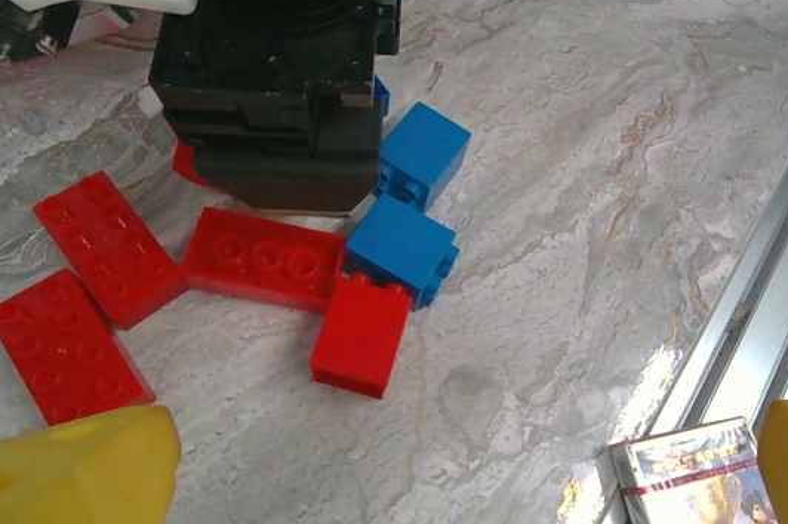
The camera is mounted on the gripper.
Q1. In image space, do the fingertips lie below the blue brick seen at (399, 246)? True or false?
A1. true

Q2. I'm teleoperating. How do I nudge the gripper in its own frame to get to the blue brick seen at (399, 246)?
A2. left by 2.8 centimetres, down by 4.7 centimetres and forward by 15.2 centimetres

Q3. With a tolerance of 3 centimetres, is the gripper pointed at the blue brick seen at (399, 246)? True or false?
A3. false

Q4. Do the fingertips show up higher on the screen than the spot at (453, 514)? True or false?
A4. true

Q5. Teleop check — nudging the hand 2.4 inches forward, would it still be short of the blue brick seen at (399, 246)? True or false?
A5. true

